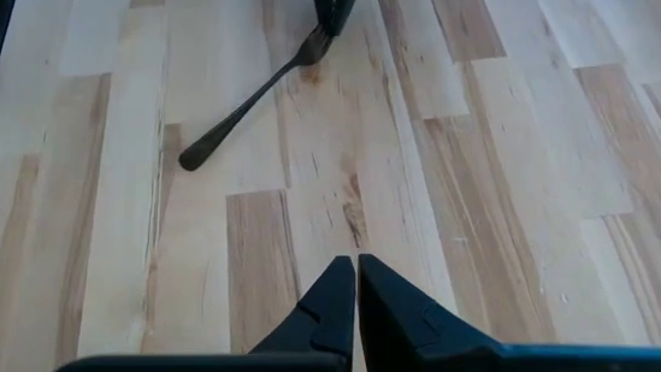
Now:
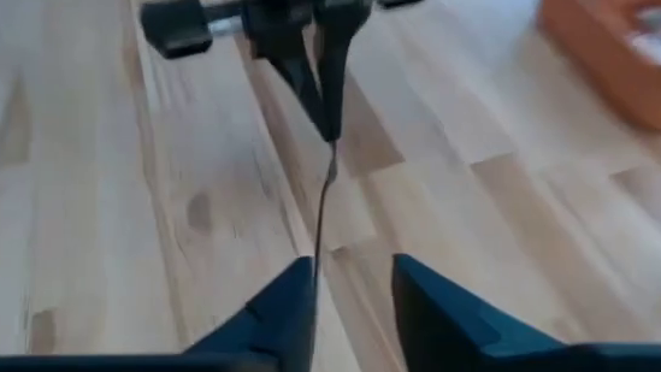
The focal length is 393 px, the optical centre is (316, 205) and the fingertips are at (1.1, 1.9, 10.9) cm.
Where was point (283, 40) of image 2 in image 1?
out of view
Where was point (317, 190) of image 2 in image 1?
[418, 65]
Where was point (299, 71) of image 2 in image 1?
out of view
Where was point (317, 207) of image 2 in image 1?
[416, 80]
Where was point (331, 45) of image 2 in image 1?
out of view
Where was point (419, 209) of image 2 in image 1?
[514, 101]
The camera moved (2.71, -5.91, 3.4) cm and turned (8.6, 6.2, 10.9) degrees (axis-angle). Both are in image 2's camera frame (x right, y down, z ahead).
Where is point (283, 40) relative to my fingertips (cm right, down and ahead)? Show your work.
Match in image 1: out of view, so can't triangulate
Depth by eye ~ 22.9 cm
Right of the camera = (x - centre x) * depth / focal length = (283 - 316) * 22.9 / 393 = -1.9 cm
Down from the camera = (y - centre y) * depth / focal length = (40 - 205) * 22.9 / 393 = -9.6 cm
Offset = (right, down, depth) - fingertips = (-1.9, -9.6, 22.9) - (1.1, 1.9, 10.9) = (-3.0, -11.5, 12.0) cm
Between the fingers? no
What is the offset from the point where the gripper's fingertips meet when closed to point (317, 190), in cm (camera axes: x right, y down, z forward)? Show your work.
Match in image 1: (418, 65)
Lens distortion: small
With the camera's turn undone = (418, 65) rotated by (-8.6, -6.2, -10.9) degrees = (350, 119)
Disparity in y = 119 - 190 = -71 px
Pixels from centre = 119 - 205 = -86 px
Depth = (focal length * move down - pixels from centre * move ahead) / disparity = (393 * (-5.91) - (-86) * 3.4) / (-71) = (-2322.63 - (-292.4)) / (-71) = -2030.23 / (-71) = 28.6 cm
Right of the camera = (x - centre x) * depth / focal length = (317 - 316) * 28.6 / 393 = 0.1 cm
Down from the camera = (y - centre y) * depth / focal length = (190 - 205) * 28.6 / 393 = -1.1 cm
Offset = (right, down, depth) - fingertips = (0.1, -1.1, 28.6) - (1.1, 1.9, 10.9) = (-1.0, -3.0, 17.7) cm
Between the fingers? no
